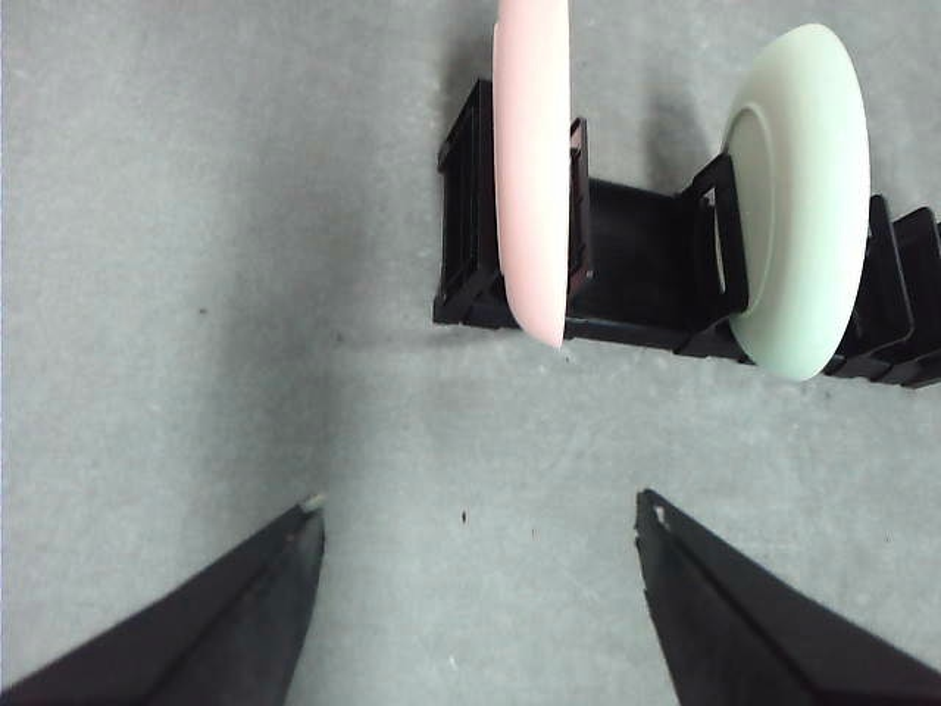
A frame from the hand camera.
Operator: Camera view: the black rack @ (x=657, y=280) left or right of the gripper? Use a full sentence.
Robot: To center on the black rack @ (x=657, y=280), the arm must translate right.
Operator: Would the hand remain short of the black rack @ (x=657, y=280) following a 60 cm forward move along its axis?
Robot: no
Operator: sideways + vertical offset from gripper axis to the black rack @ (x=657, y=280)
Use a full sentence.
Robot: Aligning the claw with the black rack @ (x=657, y=280) in the tool frame takes 12.2 cm to the right and 4.4 cm down.
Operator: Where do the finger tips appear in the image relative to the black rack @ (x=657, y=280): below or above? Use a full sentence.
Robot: The finger tips appear below the black rack @ (x=657, y=280) in the image.
